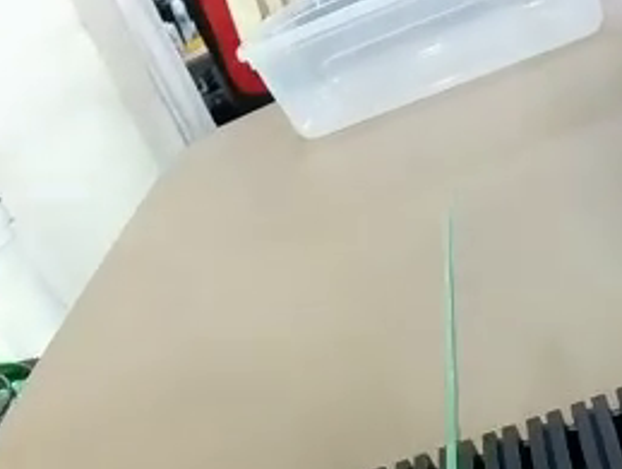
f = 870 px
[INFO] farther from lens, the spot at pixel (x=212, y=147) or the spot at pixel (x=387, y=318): the spot at pixel (x=212, y=147)
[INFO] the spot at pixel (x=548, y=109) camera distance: 23.4 in
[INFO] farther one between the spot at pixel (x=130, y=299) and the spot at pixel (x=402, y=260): the spot at pixel (x=130, y=299)
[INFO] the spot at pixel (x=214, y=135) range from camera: 39.6 in
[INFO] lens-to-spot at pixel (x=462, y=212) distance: 19.6 in
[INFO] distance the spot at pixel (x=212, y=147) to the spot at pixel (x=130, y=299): 14.1 in
